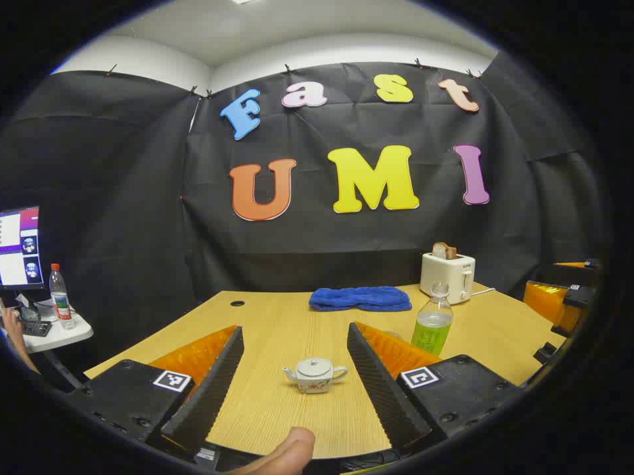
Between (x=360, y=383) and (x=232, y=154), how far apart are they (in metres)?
1.098

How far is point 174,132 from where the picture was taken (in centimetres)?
80.3

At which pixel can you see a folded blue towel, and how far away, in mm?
[360,298], 650 mm

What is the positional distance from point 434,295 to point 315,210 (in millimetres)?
633

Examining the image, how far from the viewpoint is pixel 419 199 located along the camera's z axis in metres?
0.761

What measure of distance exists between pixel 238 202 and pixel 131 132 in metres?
0.709

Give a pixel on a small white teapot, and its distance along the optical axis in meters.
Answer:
[316, 375], 0.246 meters

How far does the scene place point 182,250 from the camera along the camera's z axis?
854mm

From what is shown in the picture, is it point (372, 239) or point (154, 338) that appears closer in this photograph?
point (154, 338)

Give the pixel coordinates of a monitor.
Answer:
(10, 247)

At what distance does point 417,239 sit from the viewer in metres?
0.768

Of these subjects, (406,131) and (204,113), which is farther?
(204,113)

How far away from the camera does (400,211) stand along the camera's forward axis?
0.778 meters

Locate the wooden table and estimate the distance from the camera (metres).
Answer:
(273, 316), 0.597 metres

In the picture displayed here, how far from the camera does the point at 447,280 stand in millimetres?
552

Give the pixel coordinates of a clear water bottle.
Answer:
(432, 323)

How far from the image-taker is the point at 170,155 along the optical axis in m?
0.799

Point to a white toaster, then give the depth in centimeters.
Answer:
[449, 276], 54.6 centimeters

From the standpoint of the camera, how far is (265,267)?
0.858 metres

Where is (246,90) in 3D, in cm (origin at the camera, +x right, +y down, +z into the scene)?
(-37.0, -98.3, 89.0)

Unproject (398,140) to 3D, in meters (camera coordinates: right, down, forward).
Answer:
(0.359, -0.467, 0.766)

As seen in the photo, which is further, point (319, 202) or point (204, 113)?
point (204, 113)

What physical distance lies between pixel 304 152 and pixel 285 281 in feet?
2.087
